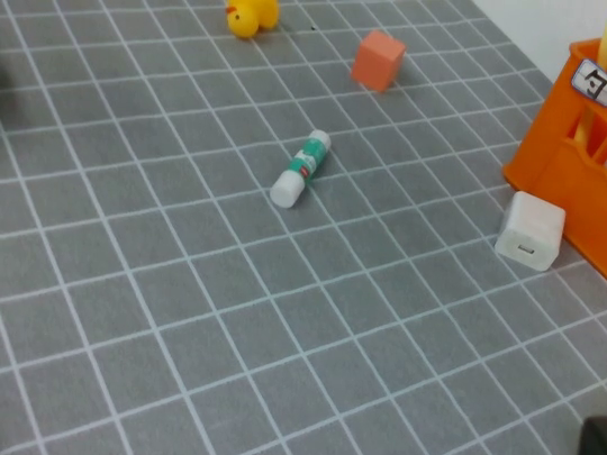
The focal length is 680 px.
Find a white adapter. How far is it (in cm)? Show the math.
Position in the image: (533, 225)
Edges: (503, 219), (560, 244)
Span in pixels = √((560 − 503)² + (244 − 219)²) = 62 px
Real span ≈ 4.9 cm
Distance from the camera = focal length × real span ÷ span in pixels = 680 × 4.9 ÷ 62 = 53.7 cm
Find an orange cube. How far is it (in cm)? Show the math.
Position in the image: (378, 58)
Edges: (365, 84), (389, 36)
Span in pixels = √((389 − 365)² + (84 − 36)²) = 54 px
Real span ≈ 5.0 cm
Distance from the camera = focal length × real span ÷ span in pixels = 680 × 5.0 ÷ 54 = 63.0 cm
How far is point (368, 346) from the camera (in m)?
0.459
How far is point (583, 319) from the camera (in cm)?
52.7
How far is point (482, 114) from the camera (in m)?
0.651
